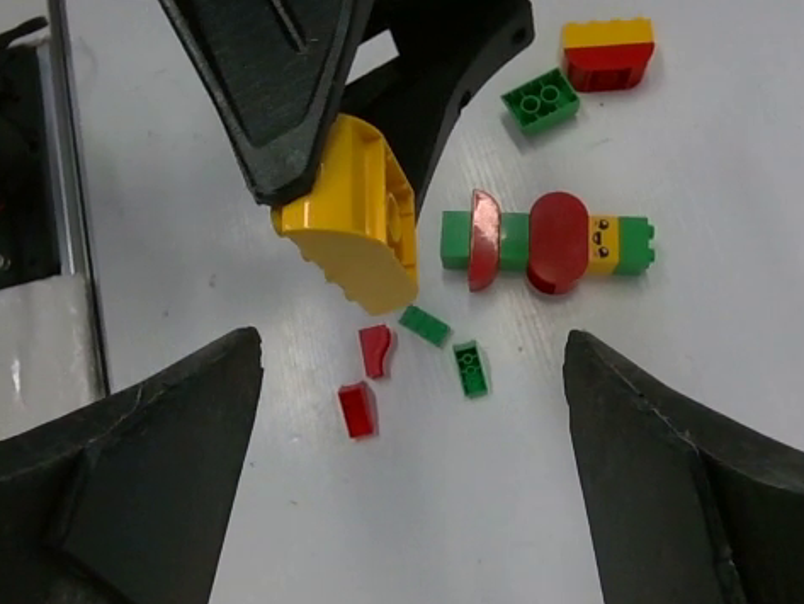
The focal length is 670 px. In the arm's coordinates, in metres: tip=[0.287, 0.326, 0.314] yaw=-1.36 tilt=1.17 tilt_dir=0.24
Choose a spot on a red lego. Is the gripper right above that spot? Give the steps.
Red lego: pixel (357, 400)
Where the gripper would land: (464, 424)
Error right in the image ≈ -0.068 m
Error up in the image ≈ 0.015 m
Image right, in the arm's axes = (cos(yaw), sin(yaw)) = (cos(-1.36), sin(-1.36)) = (0.209, -0.978)
Image up, in the arm's axes = (-sin(yaw), cos(yaw)) = (0.978, 0.209)
Move = error right * image right + error up * image up = -0.068 * (0.209, -0.978) + 0.015 * (0.978, 0.209) = (0.000, 0.070) m
Target = tip + move = (0.287, 0.326) + (0.000, 0.070) = (0.287, 0.396) m
Length of the move = sqrt(0.000^2 + 0.070^2) = 0.070 m
Lined up (within 0.02 m)? 0.070 >= 0.02, so no
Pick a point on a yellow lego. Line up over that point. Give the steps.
Yellow lego: pixel (354, 227)
Where the gripper would land: (464, 424)
Error right in the image ≈ -0.012 m
Error up in the image ≈ 0.026 m
Image right, in the arm's axes = (cos(yaw), sin(yaw)) = (cos(-1.36), sin(-1.36)) = (0.209, -0.978)
Image up, in the arm's axes = (-sin(yaw), cos(yaw)) = (0.978, 0.209)
Move = error right * image right + error up * image up = -0.012 * (0.209, -0.978) + 0.026 * (0.978, 0.209) = (0.023, 0.017) m
Target = tip + move = (0.287, 0.326) + (0.023, 0.017) = (0.310, 0.343) m
Length of the move = sqrt(0.023^2 + 0.017^2) = 0.029 m
Lined up before the move (within 0.02 m)? 0.029 >= 0.02, so no
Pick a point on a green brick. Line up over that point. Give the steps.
Green brick: pixel (546, 102)
Where the gripper would land: (464, 424)
Error right in the image ≈ 0.061 m
Error up in the image ≈ 0.220 m
Image right, in the arm's axes = (cos(yaw), sin(yaw)) = (cos(-1.36), sin(-1.36)) = (0.209, -0.978)
Image up, in the arm's axes = (-sin(yaw), cos(yaw)) = (0.978, 0.209)
Move = error right * image right + error up * image up = 0.061 * (0.209, -0.978) + 0.220 * (0.978, 0.209) = (0.228, -0.014) m
Target = tip + move = (0.287, 0.326) + (0.228, -0.014) = (0.515, 0.312) m
Length of the move = sqrt(0.228^2 + (-0.014)^2) = 0.228 m
Lined up before the move (within 0.02 m)? 0.228 >= 0.02, so no
